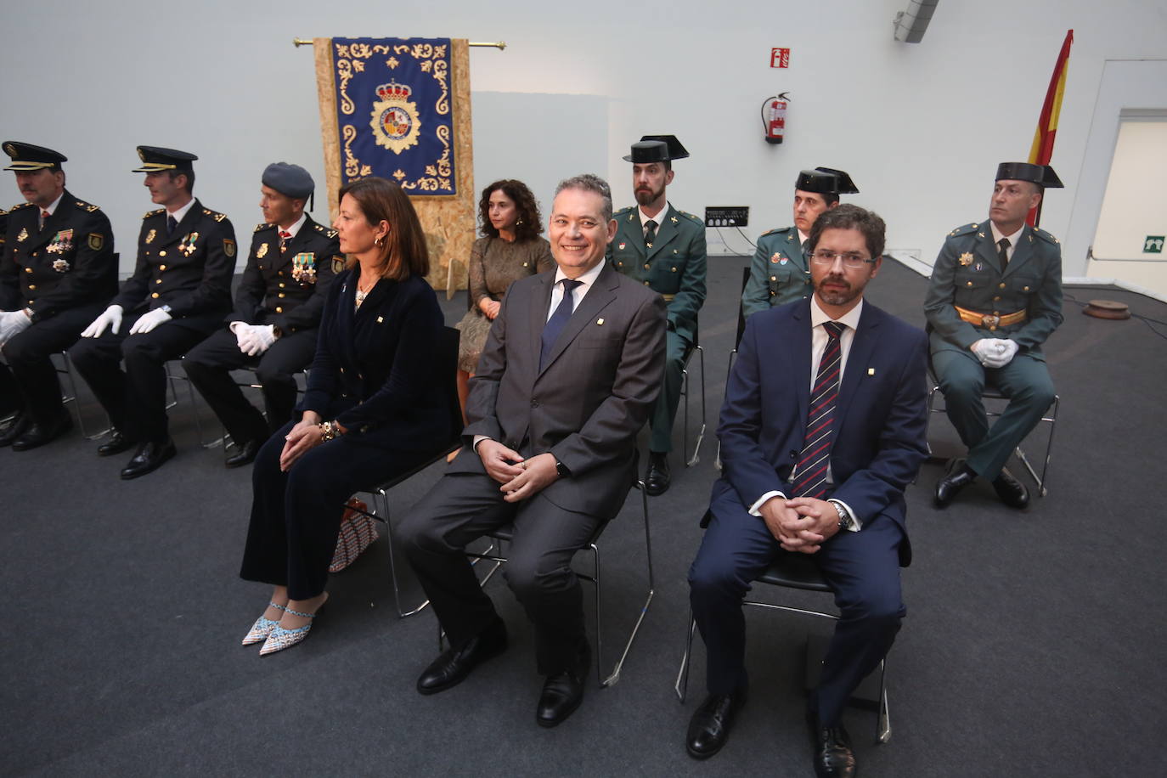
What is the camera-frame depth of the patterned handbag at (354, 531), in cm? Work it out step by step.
Edge pixels: (357, 498), (339, 572)
Physical span across the view ≈ 28.5 cm
Span in the image = √((357 - 339)² + (572 - 498)²) = 76 px
Focal length ≈ 740 px
Distance from the camera = focal length · physical span / span in the image = 740 · 28.5 / 76 = 277.5 cm
